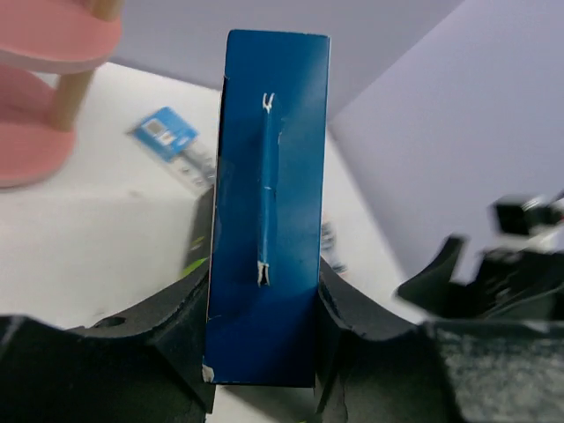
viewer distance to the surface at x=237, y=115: 10.6 cm
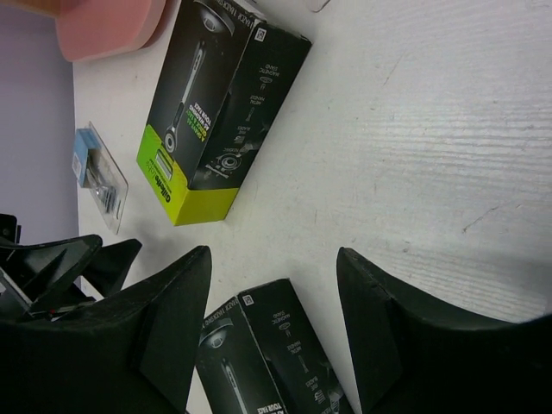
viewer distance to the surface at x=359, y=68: 22.0 cm
